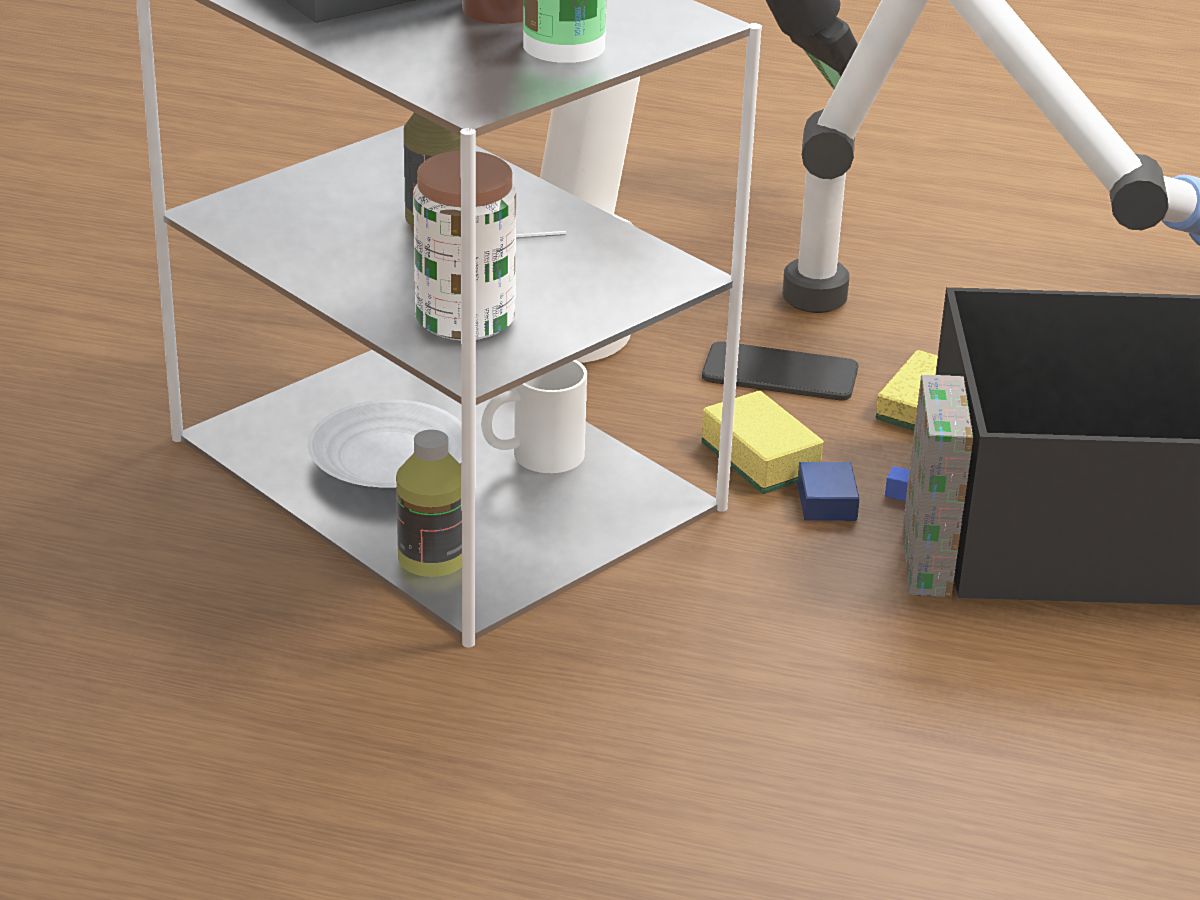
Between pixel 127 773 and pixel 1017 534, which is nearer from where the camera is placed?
pixel 127 773

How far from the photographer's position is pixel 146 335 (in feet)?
8.013

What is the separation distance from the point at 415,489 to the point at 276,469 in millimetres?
232

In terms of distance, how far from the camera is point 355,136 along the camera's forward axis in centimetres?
285.0

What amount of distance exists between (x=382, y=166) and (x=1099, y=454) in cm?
72.2

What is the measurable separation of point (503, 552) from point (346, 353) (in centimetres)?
39.3

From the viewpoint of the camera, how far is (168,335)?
221.2cm

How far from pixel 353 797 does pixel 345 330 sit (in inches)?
15.59

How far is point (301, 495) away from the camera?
219.3cm

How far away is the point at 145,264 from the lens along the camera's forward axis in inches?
101.13

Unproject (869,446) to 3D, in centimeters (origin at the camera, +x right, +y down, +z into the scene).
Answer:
(26.2, -0.3, 230.5)

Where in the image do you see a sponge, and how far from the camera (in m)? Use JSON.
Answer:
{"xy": [763, 441], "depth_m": 2.233}

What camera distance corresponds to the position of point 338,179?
2.214 meters

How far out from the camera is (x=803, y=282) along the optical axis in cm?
250.7

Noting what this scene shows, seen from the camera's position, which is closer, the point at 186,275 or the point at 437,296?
the point at 437,296

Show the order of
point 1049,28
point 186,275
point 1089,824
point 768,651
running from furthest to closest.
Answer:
point 1049,28, point 186,275, point 768,651, point 1089,824

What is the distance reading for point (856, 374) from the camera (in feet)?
7.905

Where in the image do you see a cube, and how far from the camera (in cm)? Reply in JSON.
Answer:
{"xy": [897, 483], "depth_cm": 221.9}

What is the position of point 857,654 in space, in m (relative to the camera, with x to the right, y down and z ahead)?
(0.220, 0.175, 2.029)
